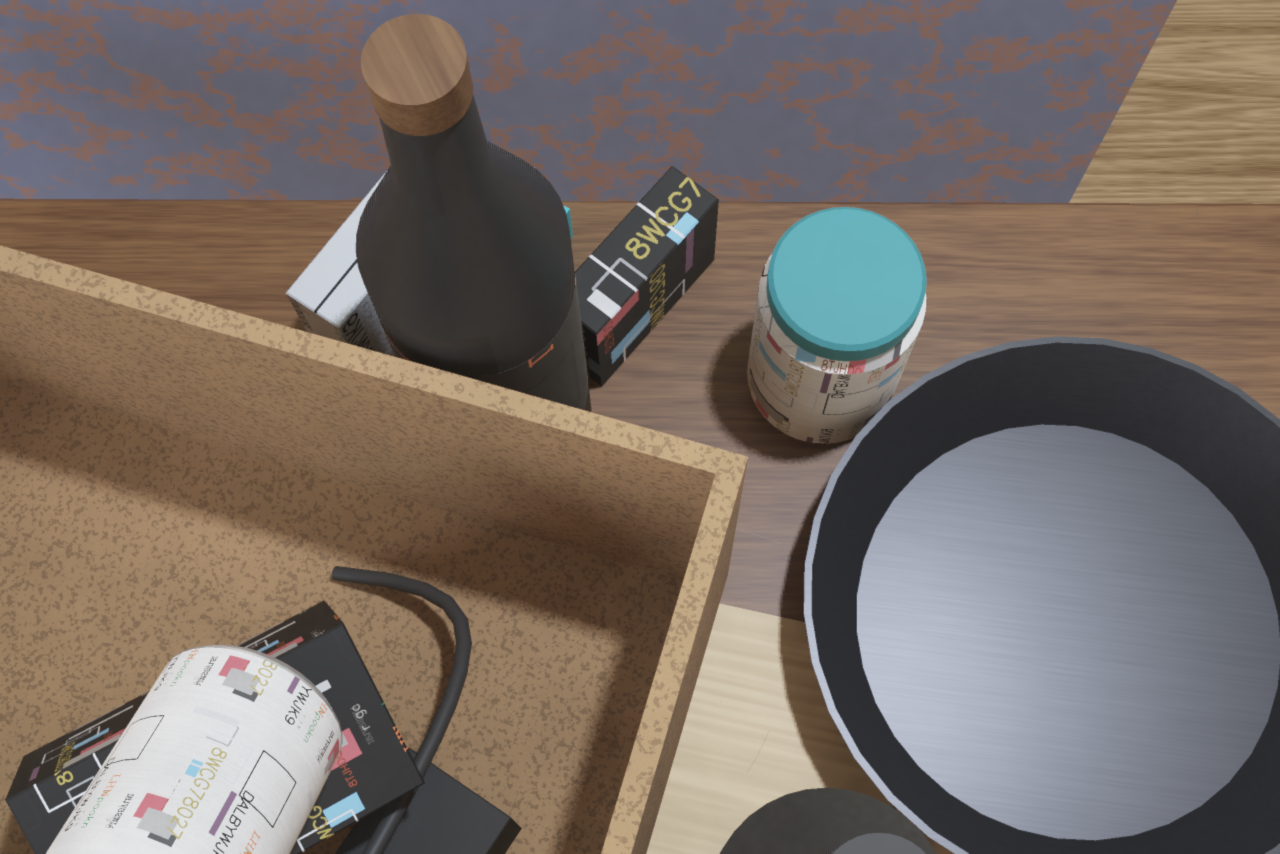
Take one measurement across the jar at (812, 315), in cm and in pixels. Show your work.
True span ≈ 6.6 cm
Edges: (758, 294), (908, 354)
Span in the image = √((908 − 758)² + (354 − 294)²) = 162 px
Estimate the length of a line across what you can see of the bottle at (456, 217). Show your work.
True span ≈ 7.1 cm
Edges: (357, 230), (562, 205)
Span in the image = √((562 − 357)² + (230 − 205)²) = 207 px
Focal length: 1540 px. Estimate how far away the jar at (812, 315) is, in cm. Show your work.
Depth = focal length × true span / span in the image = 1540 × 6.6 / 162 = 62.7 cm
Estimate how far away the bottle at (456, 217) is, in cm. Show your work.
Depth = focal length × true span / span in the image = 1540 × 7.1 / 207 = 52.8 cm
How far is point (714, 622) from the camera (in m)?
0.69
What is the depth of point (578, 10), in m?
1.11
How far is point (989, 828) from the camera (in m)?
0.64
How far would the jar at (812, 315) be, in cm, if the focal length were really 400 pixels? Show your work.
Depth = focal length × true span / span in the image = 400 × 6.6 / 162 = 16.3 cm
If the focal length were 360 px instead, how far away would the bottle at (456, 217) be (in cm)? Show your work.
Depth = focal length × true span / span in the image = 360 × 7.1 / 207 = 12.3 cm
